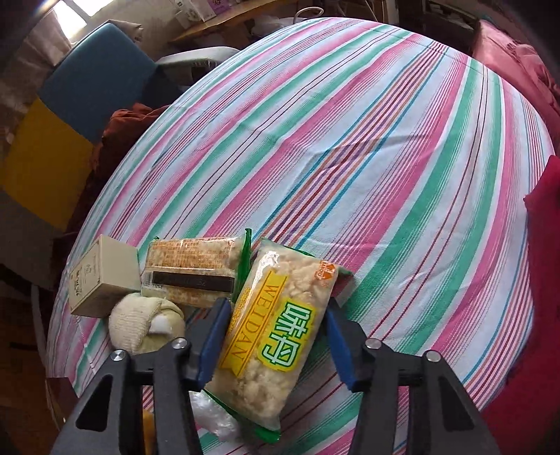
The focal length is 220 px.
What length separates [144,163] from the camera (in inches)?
9.46

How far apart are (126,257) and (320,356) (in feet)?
0.639

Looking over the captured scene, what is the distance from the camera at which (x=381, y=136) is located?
0.146 meters

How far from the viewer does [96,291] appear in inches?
5.53

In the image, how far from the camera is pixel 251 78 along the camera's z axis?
0.225 metres

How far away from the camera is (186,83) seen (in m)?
0.825

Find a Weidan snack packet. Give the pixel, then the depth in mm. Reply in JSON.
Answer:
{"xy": [276, 336], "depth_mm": 96}

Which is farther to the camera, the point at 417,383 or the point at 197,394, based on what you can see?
the point at 197,394

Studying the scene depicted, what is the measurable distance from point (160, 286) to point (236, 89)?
251 mm

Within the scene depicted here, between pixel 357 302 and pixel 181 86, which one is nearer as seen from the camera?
pixel 357 302

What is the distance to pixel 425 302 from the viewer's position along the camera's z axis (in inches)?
4.10

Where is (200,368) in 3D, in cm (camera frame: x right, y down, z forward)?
(-2.8, 4.6, 6.7)

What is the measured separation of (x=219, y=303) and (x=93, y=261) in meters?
0.150

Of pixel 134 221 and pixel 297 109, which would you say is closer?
pixel 297 109

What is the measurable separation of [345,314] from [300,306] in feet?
0.126

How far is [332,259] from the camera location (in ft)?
0.438

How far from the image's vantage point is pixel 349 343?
0.256ft

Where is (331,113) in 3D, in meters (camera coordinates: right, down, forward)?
(0.053, -0.122, 0.169)
